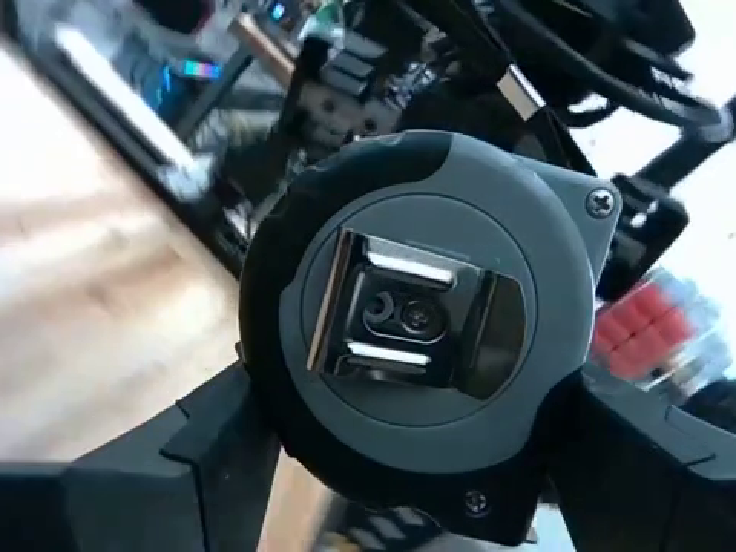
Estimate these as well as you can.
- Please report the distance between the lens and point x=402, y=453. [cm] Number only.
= 8.4
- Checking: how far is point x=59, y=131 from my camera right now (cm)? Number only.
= 63.7
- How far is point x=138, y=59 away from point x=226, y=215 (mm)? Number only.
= 1629
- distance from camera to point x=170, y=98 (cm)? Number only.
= 207.6
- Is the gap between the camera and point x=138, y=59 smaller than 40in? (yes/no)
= no
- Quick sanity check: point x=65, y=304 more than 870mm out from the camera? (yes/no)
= no
